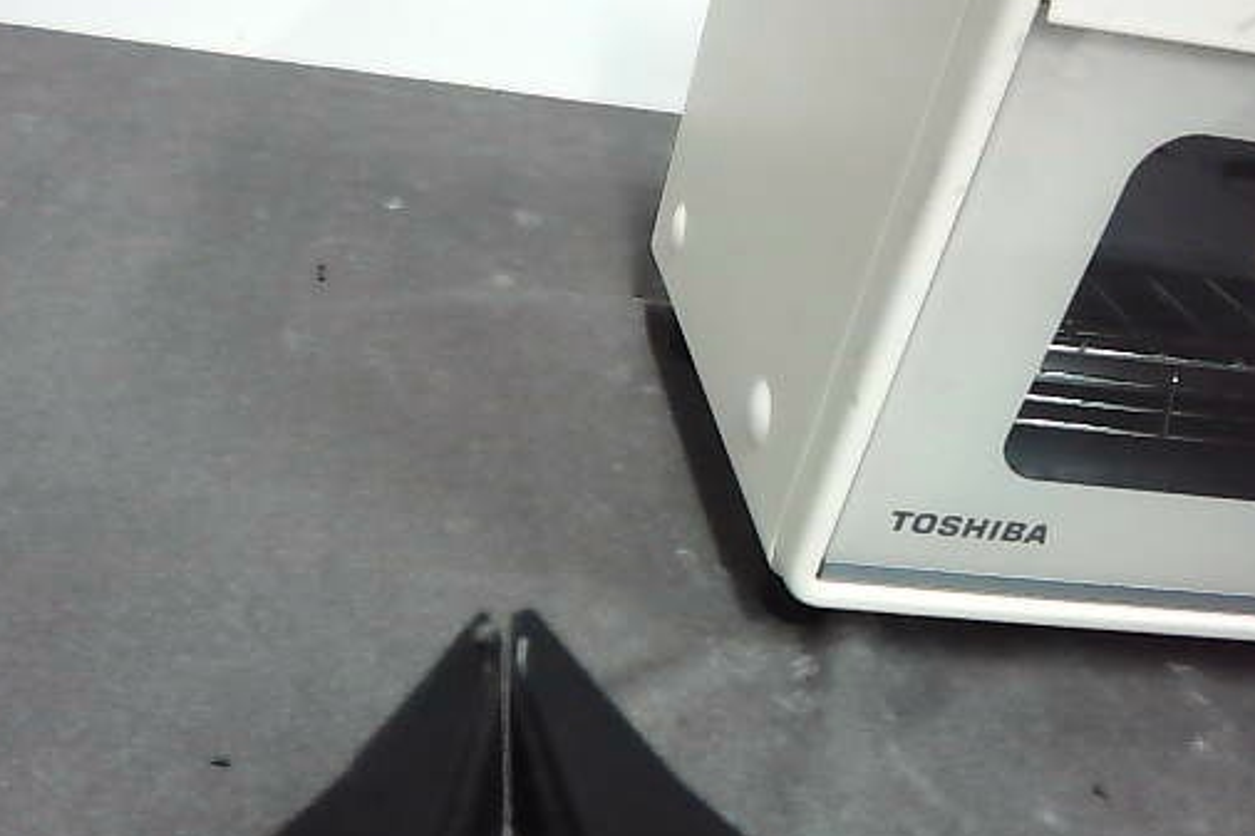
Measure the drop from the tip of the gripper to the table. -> Roughly 12.5 centimetres.
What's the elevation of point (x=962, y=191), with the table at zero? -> Roughly 14.0 centimetres.
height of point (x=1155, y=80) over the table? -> Roughly 16.7 centimetres.
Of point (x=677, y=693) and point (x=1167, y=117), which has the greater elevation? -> Point (x=1167, y=117).
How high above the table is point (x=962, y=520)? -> Roughly 5.5 centimetres.
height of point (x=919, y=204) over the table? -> Roughly 13.5 centimetres.
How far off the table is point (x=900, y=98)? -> Roughly 15.0 centimetres.
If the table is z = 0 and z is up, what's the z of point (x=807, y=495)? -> Roughly 5.5 centimetres.
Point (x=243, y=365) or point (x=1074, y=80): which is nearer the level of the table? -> Point (x=243, y=365).
